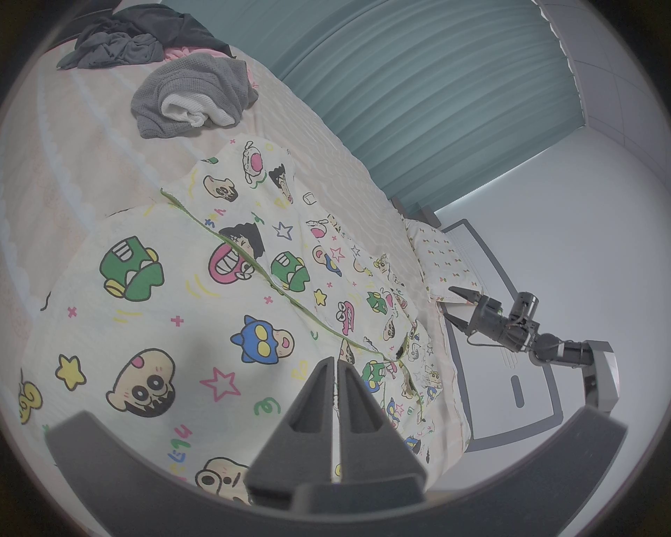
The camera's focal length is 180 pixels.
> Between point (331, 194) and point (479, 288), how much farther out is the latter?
Approximately 45.8 cm
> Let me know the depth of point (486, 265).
Approximately 97.5 cm
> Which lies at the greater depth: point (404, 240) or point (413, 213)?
Point (413, 213)
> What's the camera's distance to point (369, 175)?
Approximately 107.7 cm
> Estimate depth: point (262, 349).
Approximately 14.0 cm
